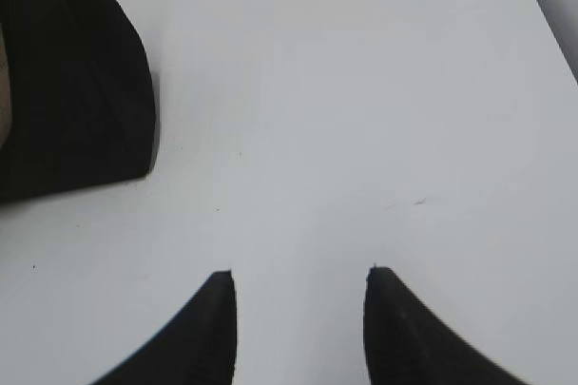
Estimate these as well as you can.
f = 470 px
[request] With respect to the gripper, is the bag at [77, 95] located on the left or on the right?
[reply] Left.
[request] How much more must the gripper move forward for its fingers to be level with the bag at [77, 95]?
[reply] 27.0cm.
